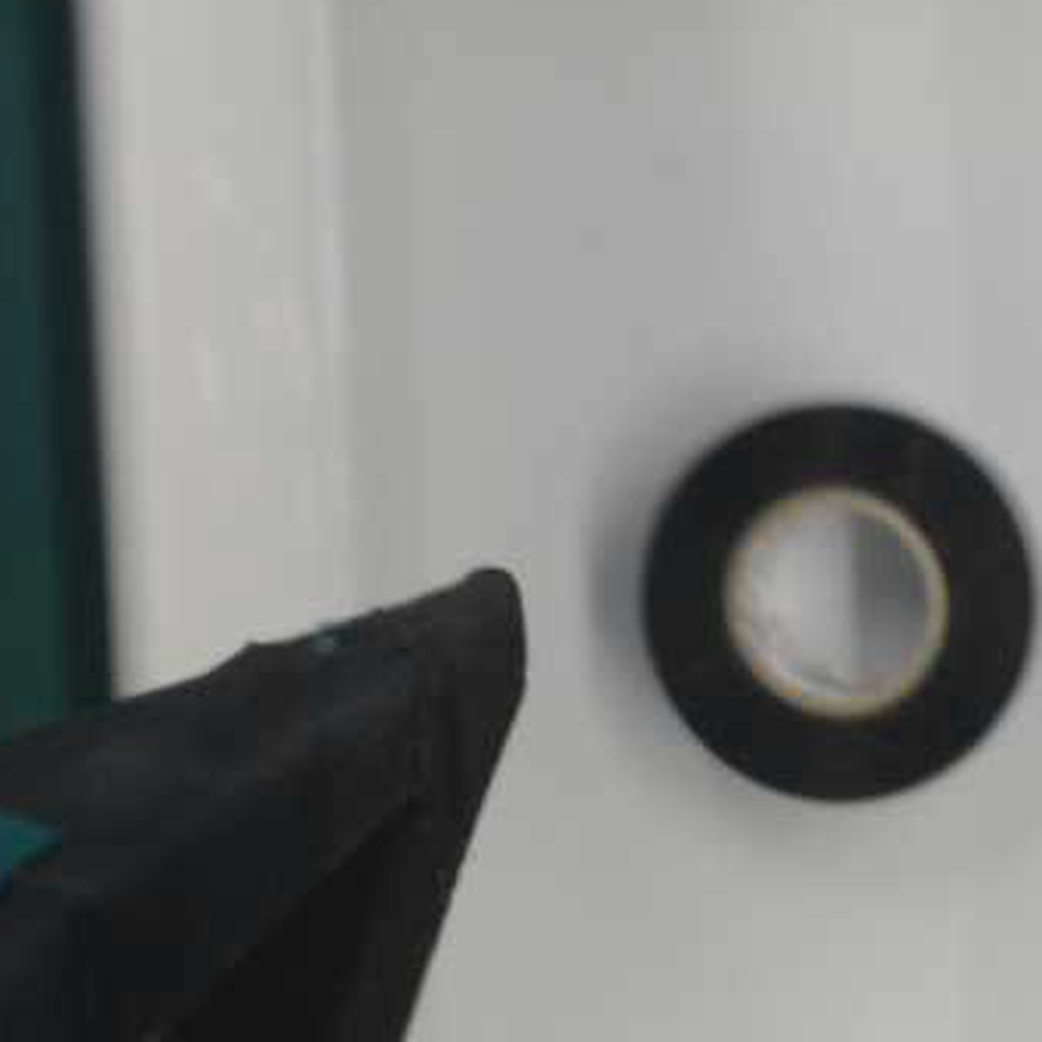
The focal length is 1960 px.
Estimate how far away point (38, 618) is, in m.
0.36
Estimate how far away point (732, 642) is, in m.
0.33
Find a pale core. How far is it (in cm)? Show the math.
Position in the image: (836, 599)
Edges: (742, 646), (927, 554)
Apparent span = sqrt((927 - 742)^2 + (646 - 554)^2) = 207 px
Actual span: about 3.5 cm
Distance from the camera = focal length * actual span / apparent span = 1960 * 3.5 / 207 = 33.1 cm
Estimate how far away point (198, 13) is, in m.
0.33
